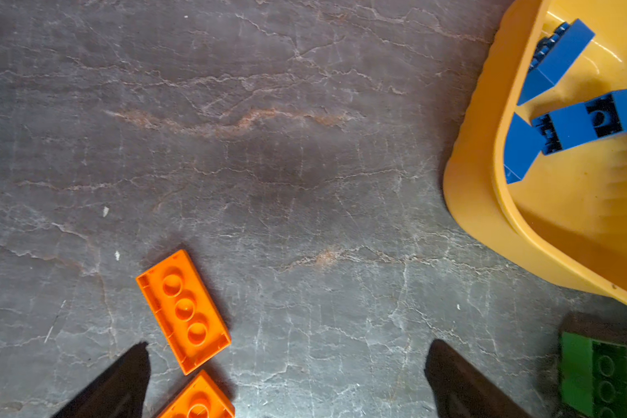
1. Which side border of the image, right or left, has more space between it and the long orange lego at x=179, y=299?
right
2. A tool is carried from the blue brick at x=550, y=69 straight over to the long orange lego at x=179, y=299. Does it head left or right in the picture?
left
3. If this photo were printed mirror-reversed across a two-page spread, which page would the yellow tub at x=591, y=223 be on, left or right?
left
